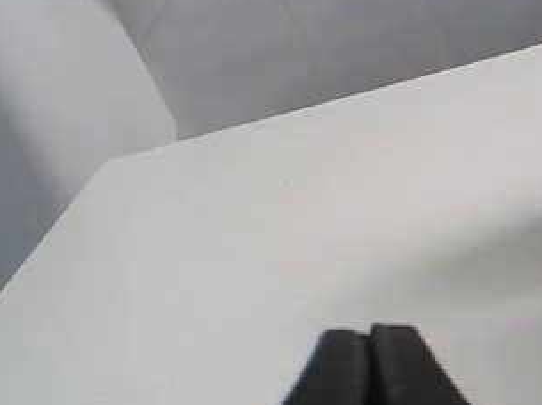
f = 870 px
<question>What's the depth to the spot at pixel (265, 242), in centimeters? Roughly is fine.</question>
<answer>57 centimeters</answer>
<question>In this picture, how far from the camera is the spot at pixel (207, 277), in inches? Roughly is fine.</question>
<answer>22 inches</answer>
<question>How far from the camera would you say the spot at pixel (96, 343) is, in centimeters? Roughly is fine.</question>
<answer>54 centimeters</answer>
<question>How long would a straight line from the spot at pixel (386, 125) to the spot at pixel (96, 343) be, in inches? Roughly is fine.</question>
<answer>10 inches</answer>
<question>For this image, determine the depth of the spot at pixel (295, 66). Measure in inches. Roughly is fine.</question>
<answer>33 inches</answer>
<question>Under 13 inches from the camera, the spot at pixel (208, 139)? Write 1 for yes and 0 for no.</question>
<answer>0</answer>
